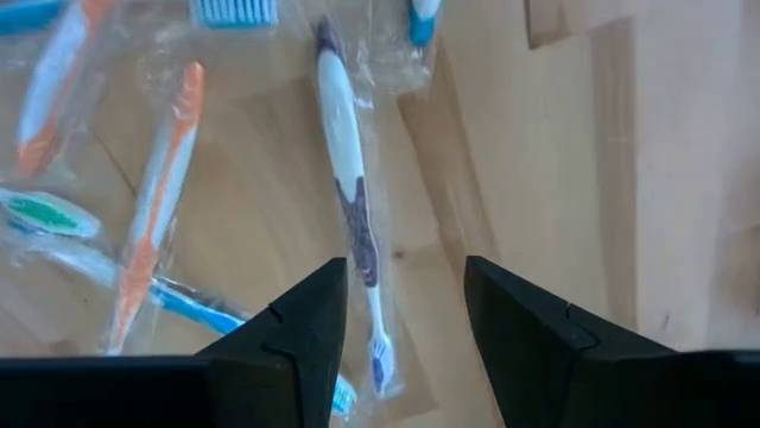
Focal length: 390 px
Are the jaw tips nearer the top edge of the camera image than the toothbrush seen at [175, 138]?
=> no
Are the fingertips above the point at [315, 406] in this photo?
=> yes
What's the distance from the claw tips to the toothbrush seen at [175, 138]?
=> 4.3 in
